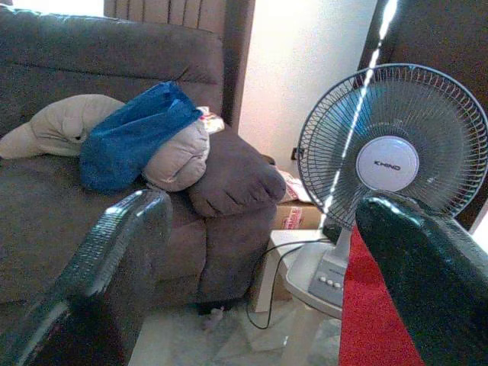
Compare the depth of the fabric at [120, 145] and the pillow at [58, 130]; which is closer to the camera? -> The fabric
Whats the length of the fabric at [120, 145]
Give it in cm. Round it. -> Around 41 centimeters
